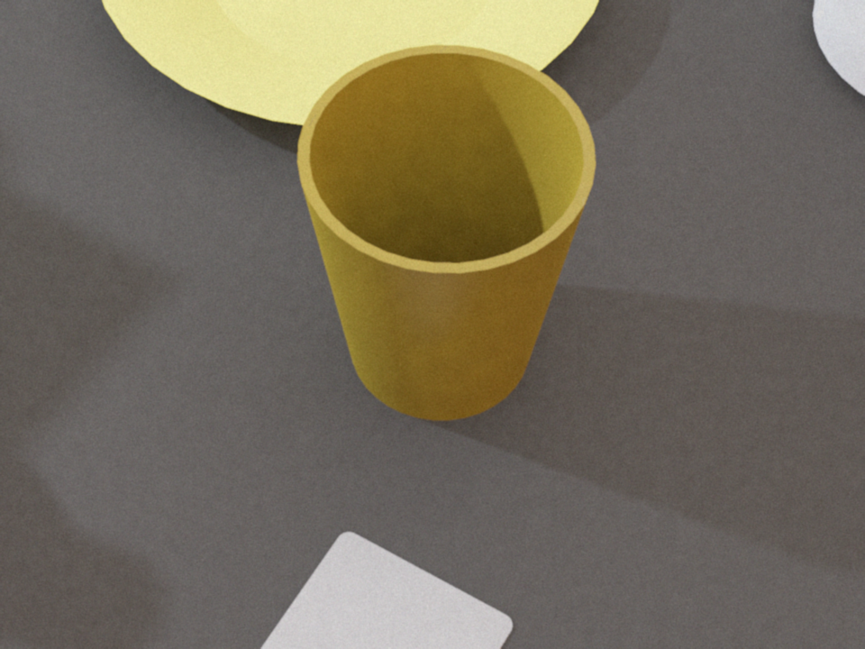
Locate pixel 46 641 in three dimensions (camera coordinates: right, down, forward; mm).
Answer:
(-102, 84, 457)

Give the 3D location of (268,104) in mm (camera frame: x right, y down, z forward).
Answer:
(-51, -69, 544)

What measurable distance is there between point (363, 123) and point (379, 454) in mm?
94

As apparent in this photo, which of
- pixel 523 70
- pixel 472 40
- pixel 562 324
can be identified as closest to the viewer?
pixel 523 70

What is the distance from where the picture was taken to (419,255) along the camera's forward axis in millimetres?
517

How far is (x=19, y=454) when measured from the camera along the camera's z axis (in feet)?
1.605

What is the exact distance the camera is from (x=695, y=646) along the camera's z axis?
459mm

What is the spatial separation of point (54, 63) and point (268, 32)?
72 millimetres

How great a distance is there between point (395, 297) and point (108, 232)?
5.33 inches

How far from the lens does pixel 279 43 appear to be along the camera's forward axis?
0.576 m

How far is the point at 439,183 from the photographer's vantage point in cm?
49.6

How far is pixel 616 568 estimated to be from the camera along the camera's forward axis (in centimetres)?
47.2

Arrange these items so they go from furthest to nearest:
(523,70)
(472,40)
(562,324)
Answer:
1. (472,40)
2. (562,324)
3. (523,70)

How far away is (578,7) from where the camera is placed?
0.570m

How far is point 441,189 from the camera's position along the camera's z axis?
49.8 cm

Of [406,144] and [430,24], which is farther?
[430,24]

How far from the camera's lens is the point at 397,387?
1.588ft

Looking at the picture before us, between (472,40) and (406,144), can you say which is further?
(472,40)

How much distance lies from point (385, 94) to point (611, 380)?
0.109 m

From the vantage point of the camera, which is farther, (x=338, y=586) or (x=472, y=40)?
(x=472, y=40)

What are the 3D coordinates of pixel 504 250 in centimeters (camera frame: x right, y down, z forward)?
(2.1, -2.2, 50.6)

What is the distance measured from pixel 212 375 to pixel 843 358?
186mm
